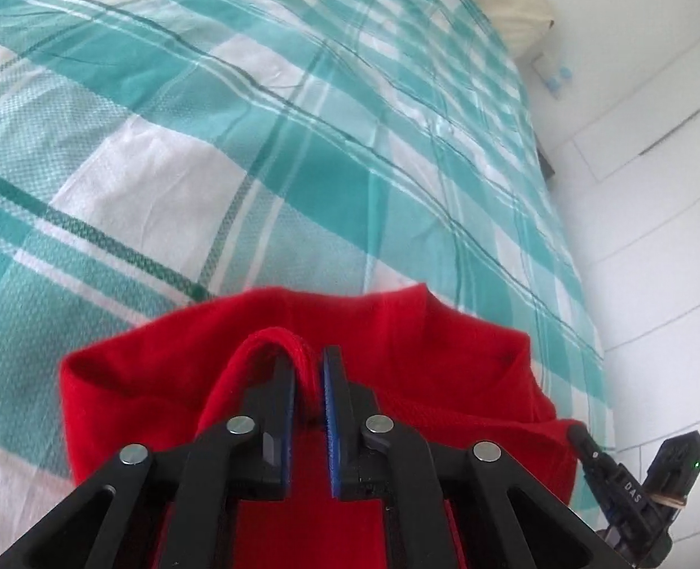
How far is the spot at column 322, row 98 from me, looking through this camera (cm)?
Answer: 27.1
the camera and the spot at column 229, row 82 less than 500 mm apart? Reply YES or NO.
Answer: YES
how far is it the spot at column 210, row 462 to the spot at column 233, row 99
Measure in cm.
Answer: 21.8
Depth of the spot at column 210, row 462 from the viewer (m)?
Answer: 0.062
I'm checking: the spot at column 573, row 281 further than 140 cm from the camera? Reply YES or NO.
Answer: NO
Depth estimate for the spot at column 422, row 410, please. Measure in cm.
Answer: 19.4
